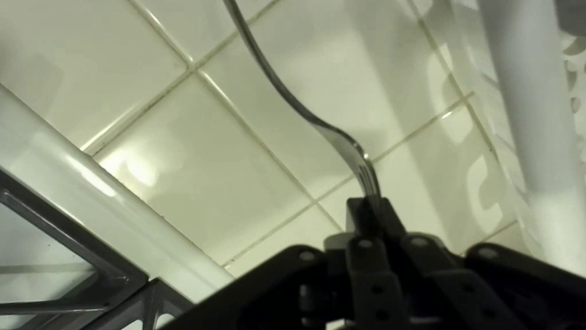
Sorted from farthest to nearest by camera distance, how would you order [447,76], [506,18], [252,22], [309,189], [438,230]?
[438,230] → [309,189] → [447,76] → [252,22] → [506,18]

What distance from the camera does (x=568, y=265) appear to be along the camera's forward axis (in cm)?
16.4

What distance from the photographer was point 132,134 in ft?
0.806

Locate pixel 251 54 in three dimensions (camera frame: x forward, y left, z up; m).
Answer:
(0.232, 0.023, 0.061)

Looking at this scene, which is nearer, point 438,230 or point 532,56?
point 532,56

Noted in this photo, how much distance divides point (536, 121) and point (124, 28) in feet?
0.637

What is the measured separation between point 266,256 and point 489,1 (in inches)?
8.90

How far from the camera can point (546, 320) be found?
104 millimetres

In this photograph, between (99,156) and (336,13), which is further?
(99,156)

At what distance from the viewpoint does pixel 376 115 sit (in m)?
0.255

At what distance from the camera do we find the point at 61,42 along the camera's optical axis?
21.7cm

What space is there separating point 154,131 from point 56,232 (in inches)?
3.69

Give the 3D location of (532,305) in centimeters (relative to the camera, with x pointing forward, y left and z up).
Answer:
(10.8, -6.2, -3.7)

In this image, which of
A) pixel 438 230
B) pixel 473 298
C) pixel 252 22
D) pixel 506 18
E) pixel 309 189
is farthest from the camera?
pixel 438 230

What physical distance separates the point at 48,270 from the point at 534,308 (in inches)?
13.10

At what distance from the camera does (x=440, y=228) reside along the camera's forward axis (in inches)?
11.87

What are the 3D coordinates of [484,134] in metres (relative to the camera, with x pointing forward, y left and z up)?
(0.269, -0.123, 0.020)

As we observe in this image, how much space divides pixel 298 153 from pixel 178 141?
73 mm

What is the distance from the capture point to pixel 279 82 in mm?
232

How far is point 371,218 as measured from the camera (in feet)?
0.484

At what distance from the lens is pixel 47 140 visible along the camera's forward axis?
24.1cm

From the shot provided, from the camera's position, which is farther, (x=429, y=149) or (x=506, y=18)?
(x=429, y=149)

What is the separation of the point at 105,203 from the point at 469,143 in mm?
236
